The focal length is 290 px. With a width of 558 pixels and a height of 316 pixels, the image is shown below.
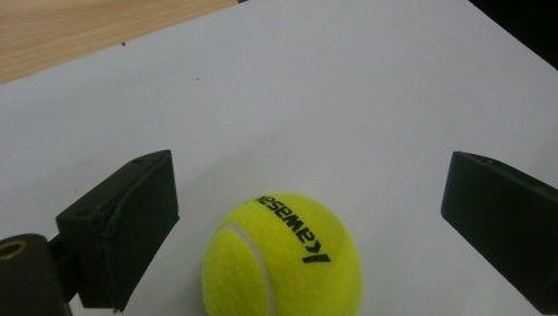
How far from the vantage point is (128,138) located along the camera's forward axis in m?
0.166

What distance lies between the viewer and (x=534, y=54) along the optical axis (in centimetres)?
33.9

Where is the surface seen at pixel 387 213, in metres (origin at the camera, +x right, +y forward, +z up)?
(0.073, 0.189, -0.038)

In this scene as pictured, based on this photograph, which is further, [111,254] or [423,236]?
[423,236]

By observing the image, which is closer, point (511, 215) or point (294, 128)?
point (511, 215)

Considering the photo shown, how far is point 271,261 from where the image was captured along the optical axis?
96 mm

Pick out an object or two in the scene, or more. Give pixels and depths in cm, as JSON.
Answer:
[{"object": "ball", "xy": [283, 258], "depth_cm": 9.7}]

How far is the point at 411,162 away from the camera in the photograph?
21.5 centimetres

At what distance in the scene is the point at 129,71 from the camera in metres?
0.187

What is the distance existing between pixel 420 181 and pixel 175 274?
0.175 metres

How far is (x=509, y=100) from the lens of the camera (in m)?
0.285

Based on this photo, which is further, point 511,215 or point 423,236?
point 423,236

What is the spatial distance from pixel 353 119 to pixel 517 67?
0.244 meters

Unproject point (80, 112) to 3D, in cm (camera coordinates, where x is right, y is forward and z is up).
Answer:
(-11.6, 16.6, 2.6)

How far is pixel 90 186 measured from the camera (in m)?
0.150

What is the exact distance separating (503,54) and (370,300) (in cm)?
33.0

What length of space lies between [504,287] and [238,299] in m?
0.189

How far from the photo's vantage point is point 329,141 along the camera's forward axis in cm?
20.3
